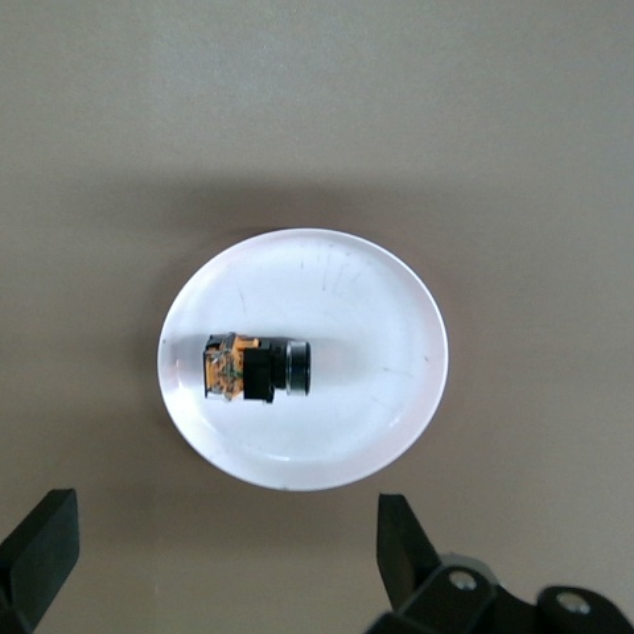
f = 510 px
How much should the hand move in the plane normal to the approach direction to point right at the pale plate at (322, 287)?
right by 4.9 cm, up by 6.1 cm
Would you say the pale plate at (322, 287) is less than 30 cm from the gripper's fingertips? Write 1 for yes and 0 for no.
1
